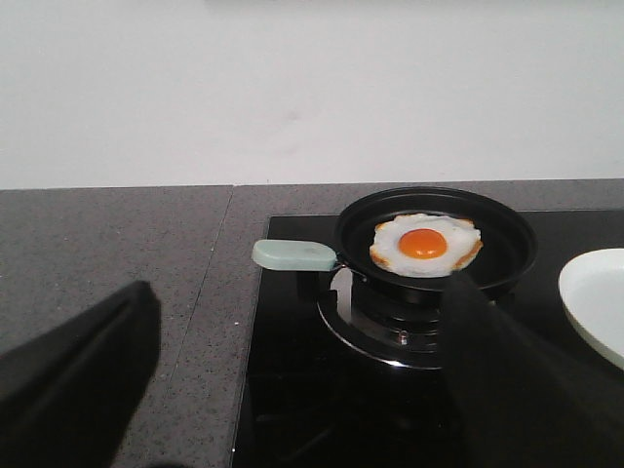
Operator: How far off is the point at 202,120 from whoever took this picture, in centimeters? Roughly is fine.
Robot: 65 centimeters.
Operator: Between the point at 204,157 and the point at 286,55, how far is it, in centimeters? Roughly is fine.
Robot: 19 centimeters.
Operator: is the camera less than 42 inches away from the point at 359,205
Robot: Yes.
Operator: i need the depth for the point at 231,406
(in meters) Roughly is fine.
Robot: 0.36 meters.
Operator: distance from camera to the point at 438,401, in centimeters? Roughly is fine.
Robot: 36 centimeters.
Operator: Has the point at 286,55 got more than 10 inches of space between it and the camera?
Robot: Yes.
